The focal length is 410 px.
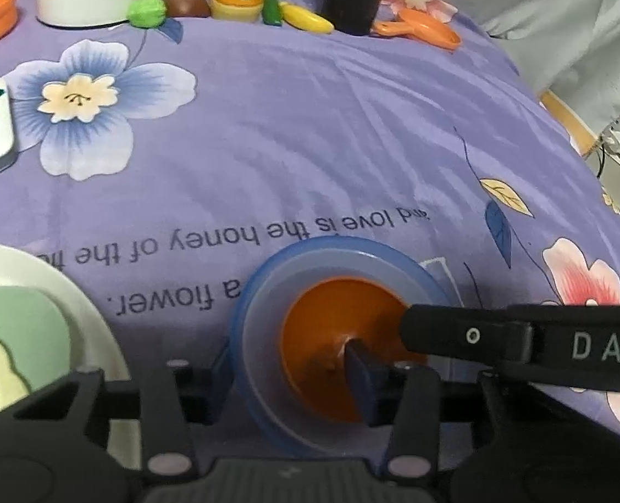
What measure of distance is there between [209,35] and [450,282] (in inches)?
12.07

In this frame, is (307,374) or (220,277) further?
(220,277)

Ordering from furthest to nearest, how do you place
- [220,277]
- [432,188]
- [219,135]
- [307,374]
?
[432,188] → [219,135] → [220,277] → [307,374]

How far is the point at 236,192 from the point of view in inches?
9.69

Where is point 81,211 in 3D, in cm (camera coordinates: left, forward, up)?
(13.2, 20.8, 2.3)

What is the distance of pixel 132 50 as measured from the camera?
0.998 feet

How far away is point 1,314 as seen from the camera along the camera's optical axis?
15.1cm

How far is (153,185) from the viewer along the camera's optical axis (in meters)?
0.232

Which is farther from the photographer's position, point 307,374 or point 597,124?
point 597,124

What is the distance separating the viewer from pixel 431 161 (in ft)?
1.036

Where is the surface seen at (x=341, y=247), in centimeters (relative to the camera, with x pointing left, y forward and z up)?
(-1.4, 17.6, 0.2)

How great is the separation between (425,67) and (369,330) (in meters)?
0.360

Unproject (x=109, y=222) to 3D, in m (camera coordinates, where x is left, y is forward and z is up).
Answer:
(0.112, 0.210, 0.016)

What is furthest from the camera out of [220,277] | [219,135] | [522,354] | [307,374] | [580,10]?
[580,10]

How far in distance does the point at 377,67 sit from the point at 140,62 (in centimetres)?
23.0

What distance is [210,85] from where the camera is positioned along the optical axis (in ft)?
0.984

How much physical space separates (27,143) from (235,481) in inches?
10.56

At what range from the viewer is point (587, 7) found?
470 millimetres

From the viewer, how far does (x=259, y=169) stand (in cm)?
26.1

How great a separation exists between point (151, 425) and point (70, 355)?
108 mm

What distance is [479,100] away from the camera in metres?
0.409

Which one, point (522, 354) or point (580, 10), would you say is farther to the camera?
point (580, 10)

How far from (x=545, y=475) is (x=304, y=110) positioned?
30.2 centimetres
